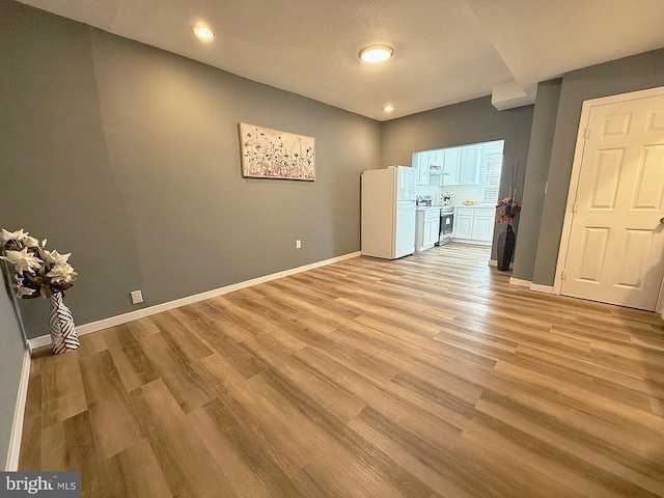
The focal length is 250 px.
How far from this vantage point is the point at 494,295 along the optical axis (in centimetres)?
293

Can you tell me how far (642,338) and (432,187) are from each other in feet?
16.8

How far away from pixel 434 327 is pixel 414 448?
47.3 inches

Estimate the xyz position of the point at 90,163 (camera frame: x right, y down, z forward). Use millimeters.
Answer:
(-2055, -729, 2143)

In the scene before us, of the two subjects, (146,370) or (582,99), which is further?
(582,99)

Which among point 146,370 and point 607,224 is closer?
point 146,370

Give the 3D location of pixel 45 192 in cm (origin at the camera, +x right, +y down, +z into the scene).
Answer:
(-225, -44, 197)

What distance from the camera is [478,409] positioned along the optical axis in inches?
54.3

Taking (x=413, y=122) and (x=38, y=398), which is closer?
(x=38, y=398)

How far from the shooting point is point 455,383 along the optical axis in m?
1.57

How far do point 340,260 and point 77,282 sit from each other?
3.43 meters

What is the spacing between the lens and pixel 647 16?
1.75 meters

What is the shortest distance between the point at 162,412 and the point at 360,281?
2536 millimetres

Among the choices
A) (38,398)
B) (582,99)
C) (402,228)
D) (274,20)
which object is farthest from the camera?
(402,228)

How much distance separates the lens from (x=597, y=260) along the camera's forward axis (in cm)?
266

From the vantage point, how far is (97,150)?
2.16 meters

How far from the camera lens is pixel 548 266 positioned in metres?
2.95

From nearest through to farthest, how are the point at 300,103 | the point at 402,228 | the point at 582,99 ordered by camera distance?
the point at 582,99 → the point at 300,103 → the point at 402,228

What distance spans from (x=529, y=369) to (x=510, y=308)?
106 cm

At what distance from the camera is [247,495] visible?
1.00 metres

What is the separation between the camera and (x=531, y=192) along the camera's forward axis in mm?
3053

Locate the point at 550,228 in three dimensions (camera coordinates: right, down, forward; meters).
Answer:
(2.51, -0.23, 2.89)

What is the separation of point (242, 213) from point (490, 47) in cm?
315
